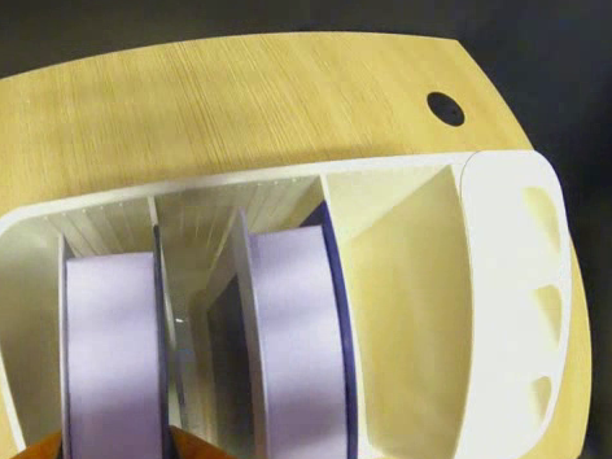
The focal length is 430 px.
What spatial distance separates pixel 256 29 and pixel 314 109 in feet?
0.456

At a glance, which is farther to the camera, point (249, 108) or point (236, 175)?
point (249, 108)

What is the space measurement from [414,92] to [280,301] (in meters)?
0.473

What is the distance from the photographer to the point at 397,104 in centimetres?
50.1

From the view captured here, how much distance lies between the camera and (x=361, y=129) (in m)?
0.467

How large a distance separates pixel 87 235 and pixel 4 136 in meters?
0.277

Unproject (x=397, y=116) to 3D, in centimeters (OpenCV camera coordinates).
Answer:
(12.4, -15.2, 49.3)

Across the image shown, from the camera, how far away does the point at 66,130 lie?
371 millimetres

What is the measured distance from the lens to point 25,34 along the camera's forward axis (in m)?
0.316

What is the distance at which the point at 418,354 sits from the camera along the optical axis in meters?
0.291

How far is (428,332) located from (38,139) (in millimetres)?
411

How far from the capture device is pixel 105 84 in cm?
40.3

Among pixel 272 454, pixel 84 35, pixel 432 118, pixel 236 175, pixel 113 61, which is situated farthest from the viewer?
pixel 432 118

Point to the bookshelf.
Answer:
[490, 310]

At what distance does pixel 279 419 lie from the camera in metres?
0.126

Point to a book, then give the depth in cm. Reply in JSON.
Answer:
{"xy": [117, 414], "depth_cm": 10.5}

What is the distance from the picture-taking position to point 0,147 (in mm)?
343

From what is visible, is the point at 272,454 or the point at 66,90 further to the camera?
the point at 66,90

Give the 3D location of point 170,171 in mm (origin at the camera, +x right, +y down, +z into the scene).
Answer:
(-127, -64, 385)
